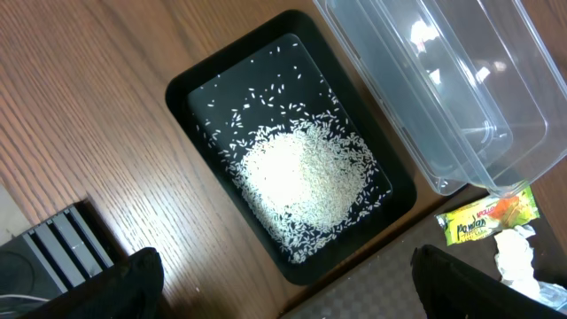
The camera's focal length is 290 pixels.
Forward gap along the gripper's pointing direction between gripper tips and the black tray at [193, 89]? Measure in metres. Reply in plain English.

For the fingertips to be even with the black tray at [193, 89], the arm must advance 0.267 metres.

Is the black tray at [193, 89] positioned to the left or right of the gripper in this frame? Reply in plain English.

The black tray at [193, 89] lies to the gripper's left.

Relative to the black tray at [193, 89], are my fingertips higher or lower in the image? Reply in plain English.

The fingertips are lower in the image.

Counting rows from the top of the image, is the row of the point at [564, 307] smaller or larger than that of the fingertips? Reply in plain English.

The row number is larger for the point at [564, 307].

